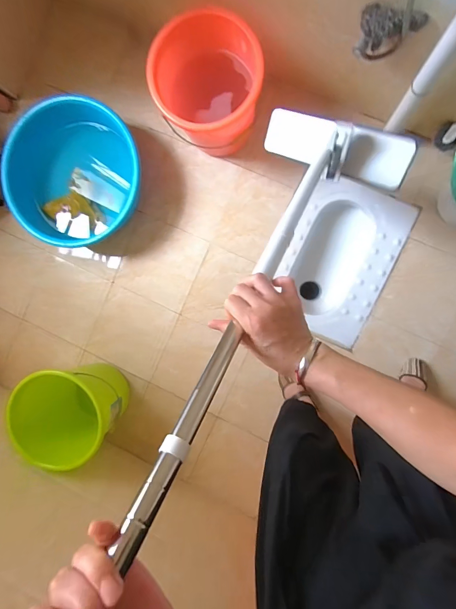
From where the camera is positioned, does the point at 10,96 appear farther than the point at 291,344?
Yes

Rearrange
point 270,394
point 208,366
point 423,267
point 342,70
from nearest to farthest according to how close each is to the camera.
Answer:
point 208,366 → point 342,70 → point 423,267 → point 270,394

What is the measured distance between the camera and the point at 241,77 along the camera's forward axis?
3.326 feet

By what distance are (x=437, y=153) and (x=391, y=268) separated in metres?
0.38

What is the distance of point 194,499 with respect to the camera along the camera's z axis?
1102 mm

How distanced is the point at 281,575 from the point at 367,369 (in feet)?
1.06

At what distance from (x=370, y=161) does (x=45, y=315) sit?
1.29 meters

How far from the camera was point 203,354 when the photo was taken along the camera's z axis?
4.130 ft

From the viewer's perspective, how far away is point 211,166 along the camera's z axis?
1177 millimetres

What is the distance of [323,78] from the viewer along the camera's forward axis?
1008 millimetres

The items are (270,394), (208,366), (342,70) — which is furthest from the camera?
(270,394)

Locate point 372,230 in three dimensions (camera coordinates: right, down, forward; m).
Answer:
(0.506, -0.259, 1.136)

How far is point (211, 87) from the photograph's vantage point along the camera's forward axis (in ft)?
3.39

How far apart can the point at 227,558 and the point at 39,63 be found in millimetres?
1847

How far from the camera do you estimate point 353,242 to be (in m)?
1.19

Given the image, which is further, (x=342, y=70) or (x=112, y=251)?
(x=112, y=251)

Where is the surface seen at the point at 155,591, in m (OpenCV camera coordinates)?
(-0.055, 0.216, 0.241)

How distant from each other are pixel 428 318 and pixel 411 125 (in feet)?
2.07

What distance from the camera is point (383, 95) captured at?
3.234 feet

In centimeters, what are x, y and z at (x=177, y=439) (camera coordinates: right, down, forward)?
(-4.4, 11.8, 28.3)

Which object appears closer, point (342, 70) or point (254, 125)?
point (342, 70)

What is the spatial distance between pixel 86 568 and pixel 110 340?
1168 mm

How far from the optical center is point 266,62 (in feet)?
3.48
